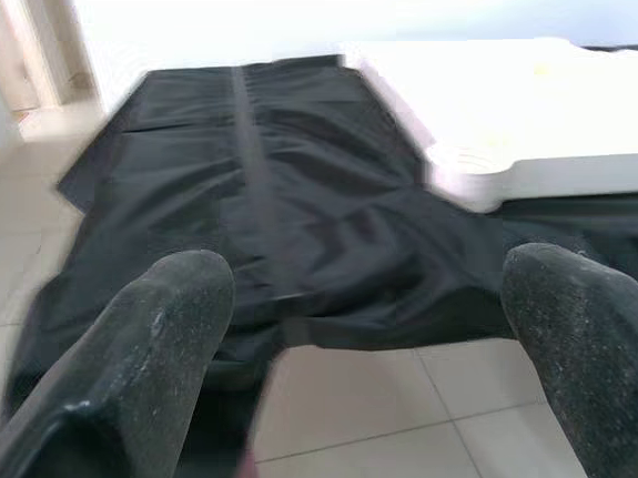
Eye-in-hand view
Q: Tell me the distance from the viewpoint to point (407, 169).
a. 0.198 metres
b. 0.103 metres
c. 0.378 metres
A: c.
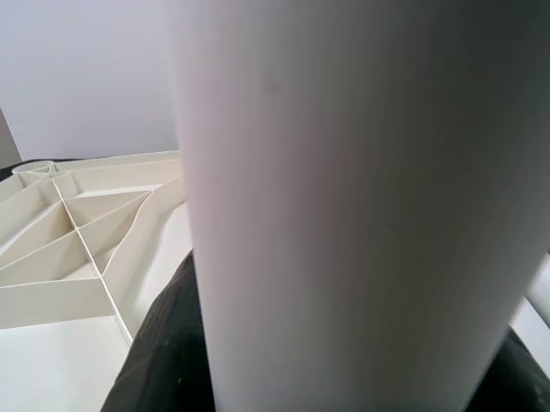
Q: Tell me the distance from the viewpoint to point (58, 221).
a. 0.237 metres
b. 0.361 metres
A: b.
